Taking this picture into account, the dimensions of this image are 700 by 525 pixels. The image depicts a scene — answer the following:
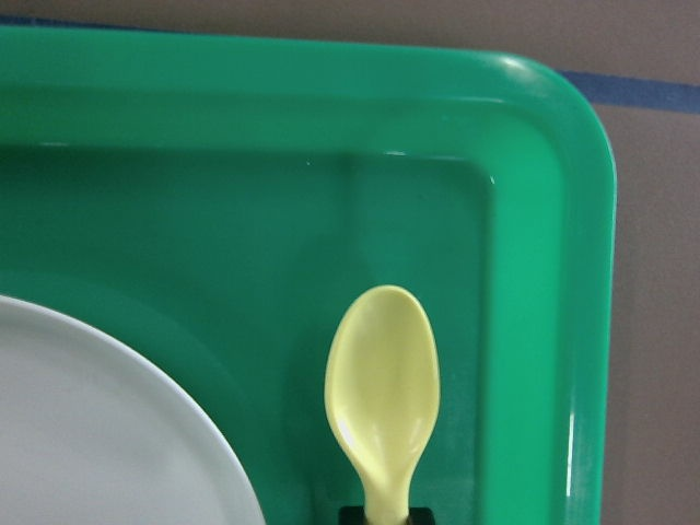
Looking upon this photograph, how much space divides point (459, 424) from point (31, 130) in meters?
0.163

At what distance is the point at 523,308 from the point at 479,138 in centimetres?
5.5

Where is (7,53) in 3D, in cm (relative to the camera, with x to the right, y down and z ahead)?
(-8.3, -5.1, 12.2)

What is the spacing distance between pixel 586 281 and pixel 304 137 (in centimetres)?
9.3

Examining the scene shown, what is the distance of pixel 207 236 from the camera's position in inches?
6.37

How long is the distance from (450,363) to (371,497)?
2.03 inches

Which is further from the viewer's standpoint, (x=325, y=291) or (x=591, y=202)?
(x=325, y=291)

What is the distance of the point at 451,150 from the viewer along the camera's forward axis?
16.3 centimetres

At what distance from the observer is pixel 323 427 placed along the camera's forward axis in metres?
0.170

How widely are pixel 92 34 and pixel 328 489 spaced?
0.496ft

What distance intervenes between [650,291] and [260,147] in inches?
5.74

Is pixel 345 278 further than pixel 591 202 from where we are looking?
Yes

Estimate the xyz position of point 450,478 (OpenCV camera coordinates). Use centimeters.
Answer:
(3.4, 7.4, 17.5)

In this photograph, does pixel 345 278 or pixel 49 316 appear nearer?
pixel 49 316

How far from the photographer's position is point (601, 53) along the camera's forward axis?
17.2 cm

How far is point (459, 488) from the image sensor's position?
17.5cm

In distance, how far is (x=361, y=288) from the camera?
0.552ft

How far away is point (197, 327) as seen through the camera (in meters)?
0.163

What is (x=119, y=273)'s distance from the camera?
0.160 m

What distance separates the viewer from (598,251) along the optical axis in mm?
143

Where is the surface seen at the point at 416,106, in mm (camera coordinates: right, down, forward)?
(18, -43, 139)
